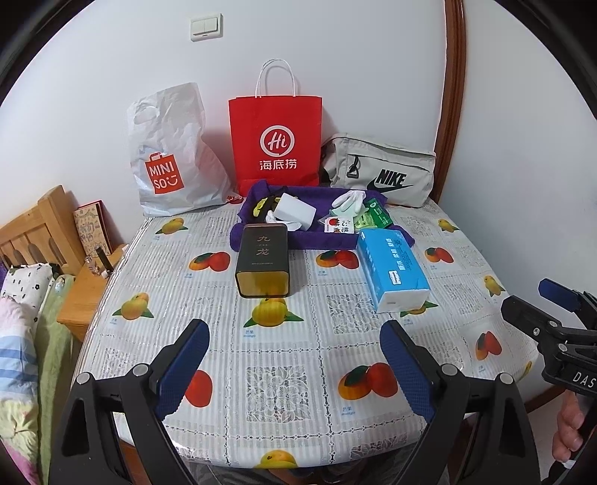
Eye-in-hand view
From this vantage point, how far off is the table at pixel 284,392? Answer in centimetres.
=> Depth: 25.4 centimetres.
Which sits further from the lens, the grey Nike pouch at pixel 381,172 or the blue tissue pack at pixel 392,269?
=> I'd go with the grey Nike pouch.
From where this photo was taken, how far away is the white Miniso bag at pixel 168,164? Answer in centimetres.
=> Looks like 42.4 centimetres.
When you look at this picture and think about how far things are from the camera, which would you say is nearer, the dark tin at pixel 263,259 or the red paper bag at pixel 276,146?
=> The dark tin is closer.
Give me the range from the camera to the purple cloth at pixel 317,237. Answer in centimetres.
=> The purple cloth at pixel 317,237 sits about 43.9 centimetres away.
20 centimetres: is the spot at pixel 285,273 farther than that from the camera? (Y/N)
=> Y.
